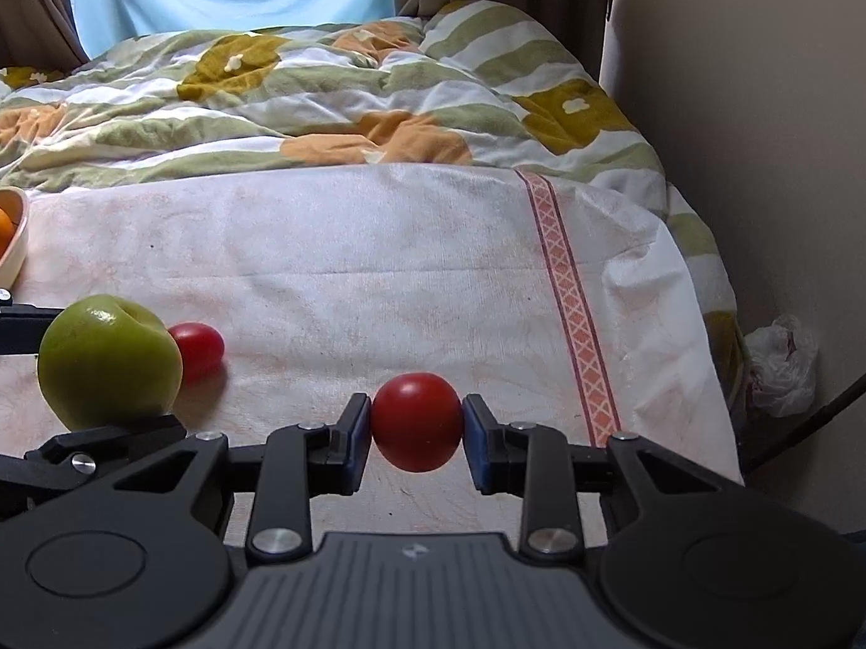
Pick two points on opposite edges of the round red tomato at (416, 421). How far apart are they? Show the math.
Physical span ≈ 2.7 cm
Edges: (414, 372), (419, 472)
Span in pixels = √((419 - 414)² + (472 - 372)²) = 100 px
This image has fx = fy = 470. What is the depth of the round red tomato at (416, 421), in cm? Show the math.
Distance = focal length × physical span / span in pixels = 470 × 2.7 / 100 = 12.7 cm
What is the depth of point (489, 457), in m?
0.094
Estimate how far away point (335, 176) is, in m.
0.344
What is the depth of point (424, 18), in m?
1.028
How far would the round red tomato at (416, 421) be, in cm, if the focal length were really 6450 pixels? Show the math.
Distance = focal length × physical span / span in pixels = 6450 × 2.7 / 100 = 174.2 cm
